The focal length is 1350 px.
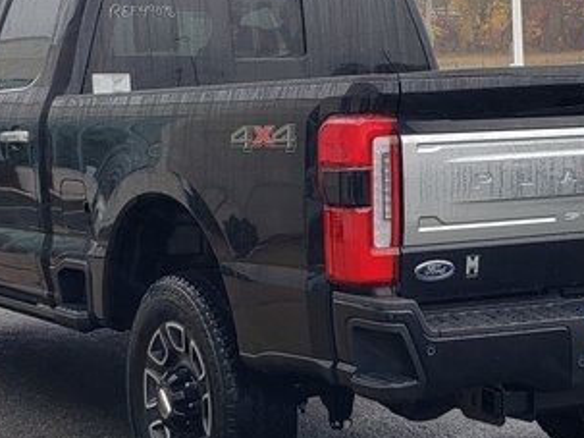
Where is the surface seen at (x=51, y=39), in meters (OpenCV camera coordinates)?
(-1.05, -0.79, 5.95)

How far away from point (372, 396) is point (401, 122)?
31.3 inches

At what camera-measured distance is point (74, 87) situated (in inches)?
227

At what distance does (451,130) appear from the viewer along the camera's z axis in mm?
3904

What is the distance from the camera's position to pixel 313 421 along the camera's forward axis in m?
6.50

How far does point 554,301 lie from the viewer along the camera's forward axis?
4.12 meters

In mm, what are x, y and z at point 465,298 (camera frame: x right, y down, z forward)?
(521, 237, 4025)

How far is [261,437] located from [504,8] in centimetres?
6782

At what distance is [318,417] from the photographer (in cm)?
659

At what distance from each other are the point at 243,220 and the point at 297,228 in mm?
302

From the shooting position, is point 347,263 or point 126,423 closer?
point 347,263

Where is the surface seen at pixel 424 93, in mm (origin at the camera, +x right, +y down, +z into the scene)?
(382, -360, 3851)

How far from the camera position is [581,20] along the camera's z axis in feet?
233

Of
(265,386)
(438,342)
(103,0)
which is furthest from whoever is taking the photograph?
(103,0)

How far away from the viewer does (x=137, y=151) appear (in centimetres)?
493

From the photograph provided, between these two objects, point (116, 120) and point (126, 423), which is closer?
point (116, 120)

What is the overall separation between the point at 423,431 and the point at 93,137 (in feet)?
6.91

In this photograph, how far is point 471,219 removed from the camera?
12.9 ft

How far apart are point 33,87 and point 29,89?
1.3 inches

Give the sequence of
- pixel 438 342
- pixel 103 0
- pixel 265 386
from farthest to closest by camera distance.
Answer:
pixel 103 0 > pixel 265 386 > pixel 438 342

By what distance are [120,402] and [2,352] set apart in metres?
1.73

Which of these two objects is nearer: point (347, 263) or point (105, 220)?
point (347, 263)

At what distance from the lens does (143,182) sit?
4896 mm
